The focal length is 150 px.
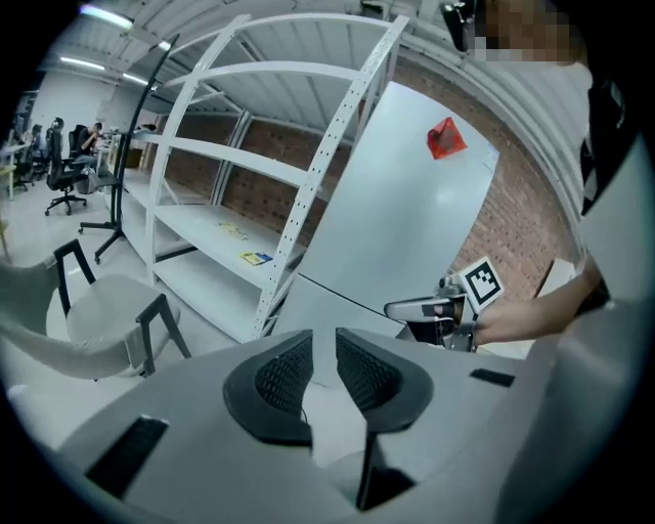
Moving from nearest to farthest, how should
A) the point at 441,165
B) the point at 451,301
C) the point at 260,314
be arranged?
the point at 451,301, the point at 441,165, the point at 260,314

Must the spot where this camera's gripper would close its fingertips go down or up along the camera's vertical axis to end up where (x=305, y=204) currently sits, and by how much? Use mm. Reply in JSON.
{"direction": "up", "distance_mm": 230}

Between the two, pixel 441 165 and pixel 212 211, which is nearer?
pixel 441 165

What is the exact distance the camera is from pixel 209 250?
59.3 cm

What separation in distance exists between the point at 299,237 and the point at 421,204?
90.7 centimetres

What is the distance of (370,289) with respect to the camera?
56.3cm

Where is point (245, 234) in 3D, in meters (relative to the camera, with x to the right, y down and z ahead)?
(-0.486, -0.145, 0.858)

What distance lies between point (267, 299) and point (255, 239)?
42.2cm

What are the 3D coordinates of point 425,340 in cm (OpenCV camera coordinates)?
(19.2, 15.8, 24.8)

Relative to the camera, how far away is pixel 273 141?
1037mm

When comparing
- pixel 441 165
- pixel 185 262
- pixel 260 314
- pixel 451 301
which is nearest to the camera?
pixel 451 301

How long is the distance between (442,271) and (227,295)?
46.70 inches

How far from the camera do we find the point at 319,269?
0.578 meters

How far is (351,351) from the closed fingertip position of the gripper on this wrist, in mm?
22

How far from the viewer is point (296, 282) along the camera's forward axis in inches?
24.09

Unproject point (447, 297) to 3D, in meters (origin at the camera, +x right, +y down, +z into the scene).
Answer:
(0.196, 0.062, 0.208)

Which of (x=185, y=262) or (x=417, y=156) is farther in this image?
(x=185, y=262)

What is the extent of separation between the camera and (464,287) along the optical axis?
19.4 cm

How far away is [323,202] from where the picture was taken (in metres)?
1.089

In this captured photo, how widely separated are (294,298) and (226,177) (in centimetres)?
123.3

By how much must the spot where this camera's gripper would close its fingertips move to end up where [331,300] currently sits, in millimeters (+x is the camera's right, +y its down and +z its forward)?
(11, 112, 493)

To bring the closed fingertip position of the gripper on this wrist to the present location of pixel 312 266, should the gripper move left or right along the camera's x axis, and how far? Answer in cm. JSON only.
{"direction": "left", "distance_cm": 5.9}

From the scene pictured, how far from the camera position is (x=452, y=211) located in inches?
17.51

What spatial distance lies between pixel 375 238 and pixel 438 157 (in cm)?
37.1

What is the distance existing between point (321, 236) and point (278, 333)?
52.9cm

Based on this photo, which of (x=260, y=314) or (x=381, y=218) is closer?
(x=381, y=218)

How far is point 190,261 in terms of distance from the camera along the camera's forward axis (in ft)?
3.247
